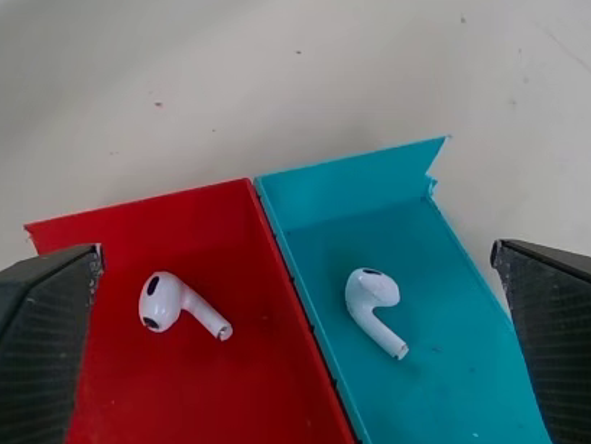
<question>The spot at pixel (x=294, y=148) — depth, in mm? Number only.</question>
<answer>257</answer>
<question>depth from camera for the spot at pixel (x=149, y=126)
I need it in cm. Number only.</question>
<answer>26.0</answer>
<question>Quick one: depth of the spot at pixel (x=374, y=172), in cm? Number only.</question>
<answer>21.6</answer>
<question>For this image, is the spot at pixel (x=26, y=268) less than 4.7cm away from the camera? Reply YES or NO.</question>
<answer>NO.</answer>
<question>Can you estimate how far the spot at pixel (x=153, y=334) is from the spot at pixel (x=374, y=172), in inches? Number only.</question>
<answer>3.9</answer>
